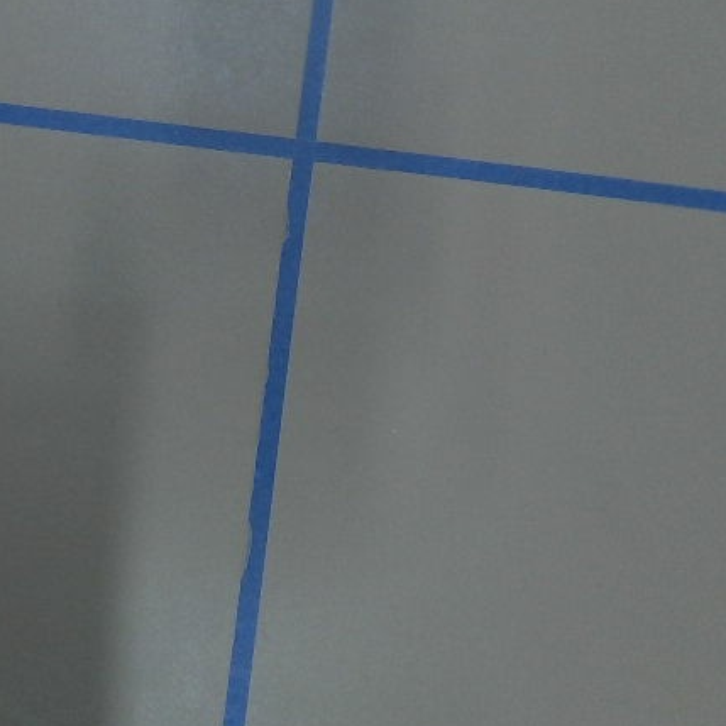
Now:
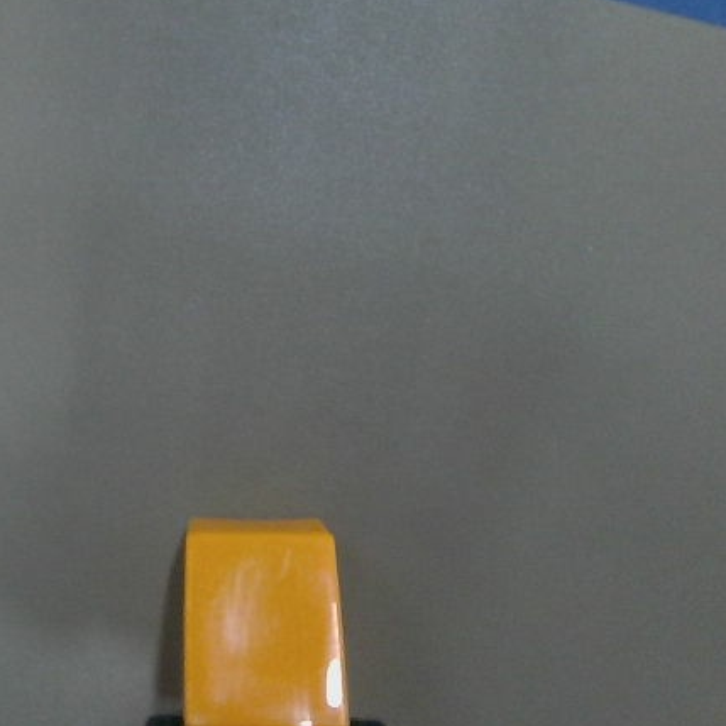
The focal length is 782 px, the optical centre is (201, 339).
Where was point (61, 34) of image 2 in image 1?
out of view
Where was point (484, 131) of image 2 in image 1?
out of view
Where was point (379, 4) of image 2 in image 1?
out of view
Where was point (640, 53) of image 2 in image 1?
out of view
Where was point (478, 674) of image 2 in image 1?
out of view
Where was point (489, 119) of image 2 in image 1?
out of view
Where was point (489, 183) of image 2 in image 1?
out of view
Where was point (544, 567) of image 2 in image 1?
out of view
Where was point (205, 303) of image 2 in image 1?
out of view
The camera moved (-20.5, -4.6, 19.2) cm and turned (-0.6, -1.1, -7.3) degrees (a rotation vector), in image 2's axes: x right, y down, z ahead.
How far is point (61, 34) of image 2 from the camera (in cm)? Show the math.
Match in image 1: out of view, so can't triangulate
Depth by eye ≈ 19.1 cm
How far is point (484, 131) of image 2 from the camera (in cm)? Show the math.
Match in image 1: out of view, so can't triangulate
Depth by eye ≈ 18.9 cm
